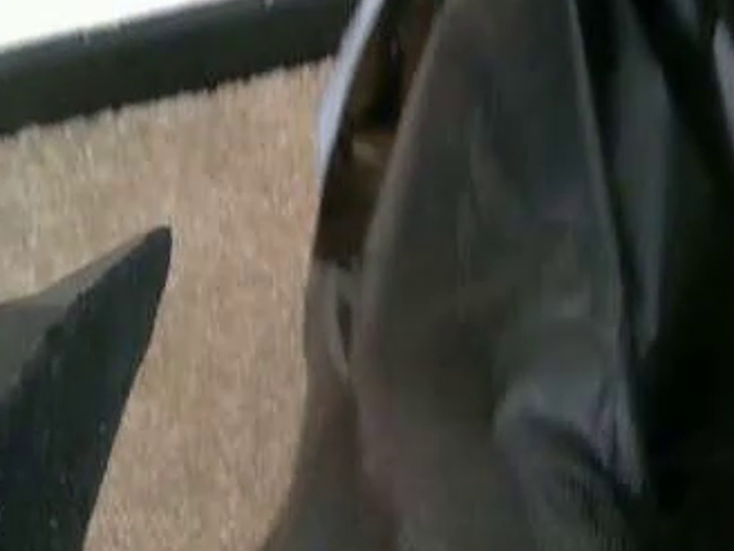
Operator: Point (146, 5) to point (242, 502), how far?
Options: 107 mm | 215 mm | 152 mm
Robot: 215 mm
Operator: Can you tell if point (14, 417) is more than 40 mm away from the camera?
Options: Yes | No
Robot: Yes
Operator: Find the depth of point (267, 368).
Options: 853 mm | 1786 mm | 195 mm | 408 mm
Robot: 408 mm
